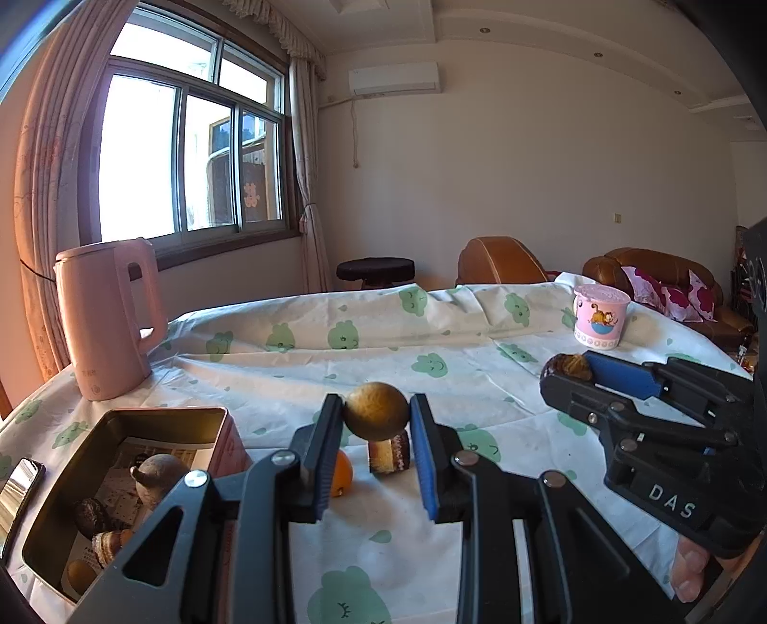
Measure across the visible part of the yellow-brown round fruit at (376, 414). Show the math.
True span: about 2.4 cm
Endpoints: (376, 382), (376, 440)
Span in pixels = 440 - 382 = 58 px
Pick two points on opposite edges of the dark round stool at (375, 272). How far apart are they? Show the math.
True span: about 56.8 cm
Endpoints: (336, 275), (414, 270)
Span in pixels = sqrt((414 - 336)^2 + (275 - 270)^2) = 78 px
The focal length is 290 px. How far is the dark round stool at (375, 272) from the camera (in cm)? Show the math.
Distance = focal length * true span / span in pixels = 290 * 56.8 / 78 = 211.2 cm
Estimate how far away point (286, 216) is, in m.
2.148
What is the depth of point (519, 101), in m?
1.766
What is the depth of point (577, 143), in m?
1.776
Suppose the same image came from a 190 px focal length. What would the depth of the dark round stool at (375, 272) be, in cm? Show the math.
Distance = focal length * true span / span in pixels = 190 * 56.8 / 78 = 138.4 cm
